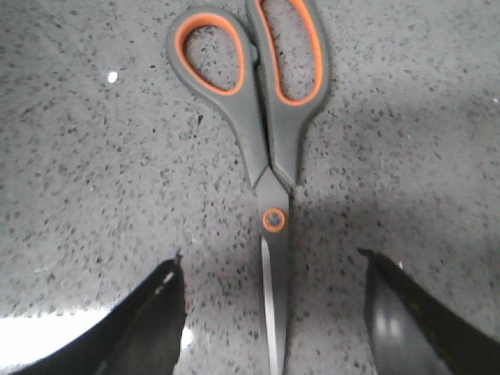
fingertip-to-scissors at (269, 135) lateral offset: 0.002 m left
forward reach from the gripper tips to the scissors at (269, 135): 0.097 m
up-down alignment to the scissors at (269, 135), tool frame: 0.017 m up
